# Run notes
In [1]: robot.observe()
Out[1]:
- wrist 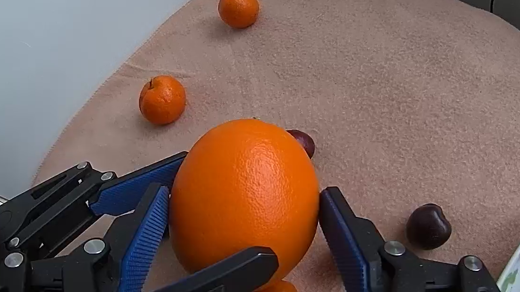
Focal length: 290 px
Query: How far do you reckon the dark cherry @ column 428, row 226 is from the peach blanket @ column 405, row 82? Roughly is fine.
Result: They're about 10 centimeters apart.
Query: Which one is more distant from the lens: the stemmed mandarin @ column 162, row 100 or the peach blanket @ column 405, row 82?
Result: Farther: the stemmed mandarin
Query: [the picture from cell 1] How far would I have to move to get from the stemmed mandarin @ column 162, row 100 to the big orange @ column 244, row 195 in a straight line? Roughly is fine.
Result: Somewhere around 15 centimeters.
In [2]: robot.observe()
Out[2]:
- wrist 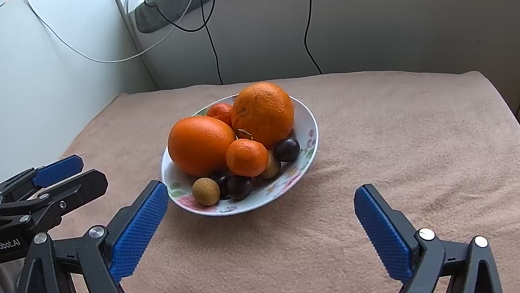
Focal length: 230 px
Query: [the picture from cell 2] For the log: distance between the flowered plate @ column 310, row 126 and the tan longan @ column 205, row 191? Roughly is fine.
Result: Estimated: 12 centimeters.
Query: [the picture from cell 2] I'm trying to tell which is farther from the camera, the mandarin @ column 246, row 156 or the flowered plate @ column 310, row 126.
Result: The flowered plate is farther.
